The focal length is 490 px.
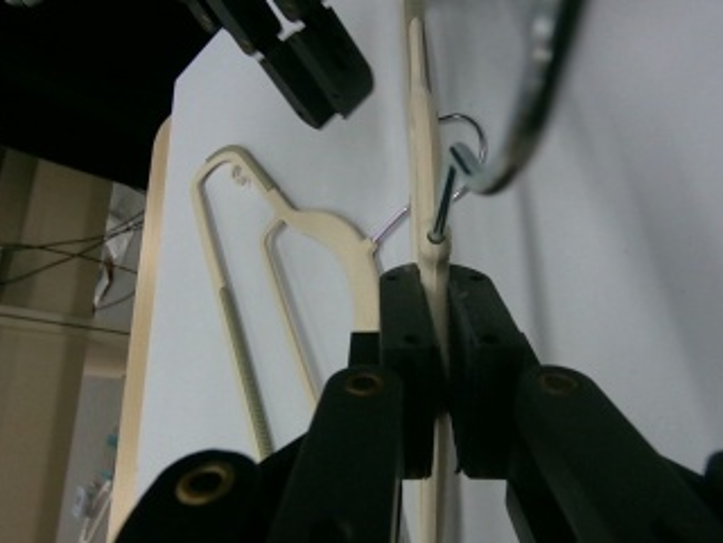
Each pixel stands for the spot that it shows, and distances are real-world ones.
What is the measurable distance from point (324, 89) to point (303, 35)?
0.079 feet

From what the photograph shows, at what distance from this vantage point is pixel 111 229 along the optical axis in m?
1.764

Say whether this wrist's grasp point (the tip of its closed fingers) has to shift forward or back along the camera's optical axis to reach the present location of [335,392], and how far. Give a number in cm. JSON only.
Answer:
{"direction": "back", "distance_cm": 4.1}

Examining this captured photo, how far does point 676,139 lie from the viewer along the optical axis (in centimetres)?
16.6

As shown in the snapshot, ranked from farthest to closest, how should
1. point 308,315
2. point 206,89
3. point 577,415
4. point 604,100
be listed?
point 206,89, point 308,315, point 604,100, point 577,415

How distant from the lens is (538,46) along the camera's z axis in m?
0.217

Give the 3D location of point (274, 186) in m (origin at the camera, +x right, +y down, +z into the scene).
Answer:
(-0.060, -0.059, 0.345)

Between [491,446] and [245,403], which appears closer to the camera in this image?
[491,446]

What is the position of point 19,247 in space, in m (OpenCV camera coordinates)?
(-1.015, -0.070, 1.512)

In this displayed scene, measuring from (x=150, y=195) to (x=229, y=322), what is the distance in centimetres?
31.3

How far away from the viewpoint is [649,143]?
17.3cm

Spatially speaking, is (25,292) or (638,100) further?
(25,292)

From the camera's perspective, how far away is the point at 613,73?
0.189 m

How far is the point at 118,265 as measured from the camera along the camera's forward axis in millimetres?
2220

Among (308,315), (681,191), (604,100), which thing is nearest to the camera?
(681,191)

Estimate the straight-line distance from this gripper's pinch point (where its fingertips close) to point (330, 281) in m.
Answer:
0.171

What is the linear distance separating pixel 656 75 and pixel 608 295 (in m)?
0.085

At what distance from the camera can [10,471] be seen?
4.482 ft

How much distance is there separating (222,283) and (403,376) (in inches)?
11.69

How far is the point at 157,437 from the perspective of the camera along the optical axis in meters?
0.383

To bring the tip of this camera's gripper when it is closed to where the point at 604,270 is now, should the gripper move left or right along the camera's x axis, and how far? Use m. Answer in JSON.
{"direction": "right", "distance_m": 0.072}

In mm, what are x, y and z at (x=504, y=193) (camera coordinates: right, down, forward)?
(63, -34, 212)

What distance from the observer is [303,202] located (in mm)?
318

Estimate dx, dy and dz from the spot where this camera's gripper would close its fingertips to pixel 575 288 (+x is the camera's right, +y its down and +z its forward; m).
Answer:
(0.064, -0.001, 0.067)

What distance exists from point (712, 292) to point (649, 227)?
0.031 metres

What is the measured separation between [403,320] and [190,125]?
1.516 ft

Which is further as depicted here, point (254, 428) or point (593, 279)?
point (254, 428)
